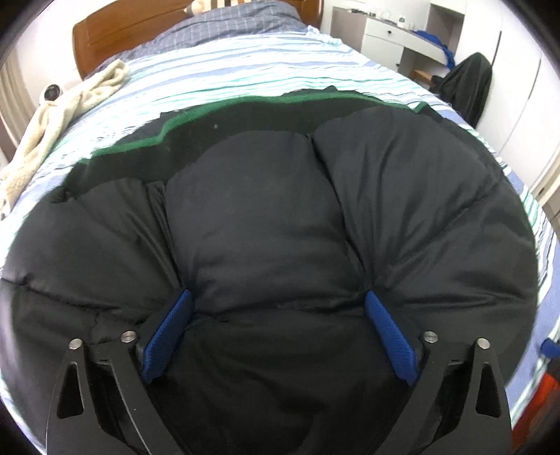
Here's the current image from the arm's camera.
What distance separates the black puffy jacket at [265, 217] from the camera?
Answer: As far as I can tell, the black puffy jacket at [265, 217] is 10.5 cm from the camera.
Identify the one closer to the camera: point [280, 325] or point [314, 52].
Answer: Of point [280, 325] and point [314, 52], the lower depth value goes to point [280, 325].
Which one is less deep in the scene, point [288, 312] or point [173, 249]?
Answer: Between point [173, 249] and point [288, 312], the nearer to the camera turns out to be point [288, 312].
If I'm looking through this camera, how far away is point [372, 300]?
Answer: Measured from the camera, point [372, 300] is 9.8 cm away.
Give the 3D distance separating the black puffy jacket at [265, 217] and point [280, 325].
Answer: The black puffy jacket at [265, 217] and point [280, 325] sit about 5.2 cm from each other.
